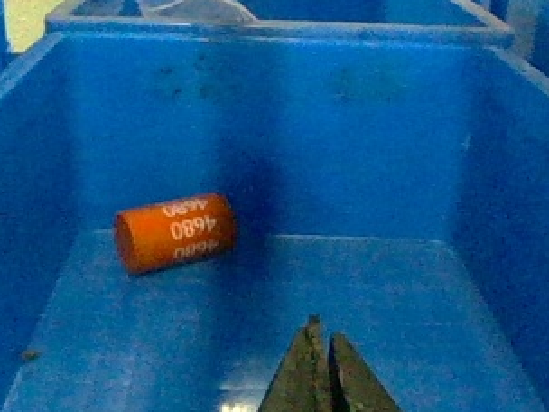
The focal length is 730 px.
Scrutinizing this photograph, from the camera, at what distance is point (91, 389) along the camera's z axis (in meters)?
0.414

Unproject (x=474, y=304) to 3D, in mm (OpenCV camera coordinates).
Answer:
(135, 67, 507)

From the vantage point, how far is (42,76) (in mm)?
449

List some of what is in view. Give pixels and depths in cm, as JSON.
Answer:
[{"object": "orange cap", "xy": [176, 232], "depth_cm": 51.0}]

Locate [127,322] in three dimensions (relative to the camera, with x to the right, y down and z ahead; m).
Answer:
(-0.096, 0.076, 0.470)

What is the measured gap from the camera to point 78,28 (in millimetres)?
511

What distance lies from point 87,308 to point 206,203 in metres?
0.113

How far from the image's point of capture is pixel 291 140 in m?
0.540

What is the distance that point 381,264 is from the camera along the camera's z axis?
548mm

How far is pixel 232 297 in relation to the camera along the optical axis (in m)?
0.502

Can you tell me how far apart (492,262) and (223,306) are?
182 mm

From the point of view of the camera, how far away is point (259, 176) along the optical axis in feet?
1.805

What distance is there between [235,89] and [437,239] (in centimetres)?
19.8

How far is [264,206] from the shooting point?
561 millimetres

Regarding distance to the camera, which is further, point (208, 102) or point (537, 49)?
point (537, 49)

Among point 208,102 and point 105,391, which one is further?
point 208,102

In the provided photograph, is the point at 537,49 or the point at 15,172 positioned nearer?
the point at 15,172

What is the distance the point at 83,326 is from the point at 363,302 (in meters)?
0.188
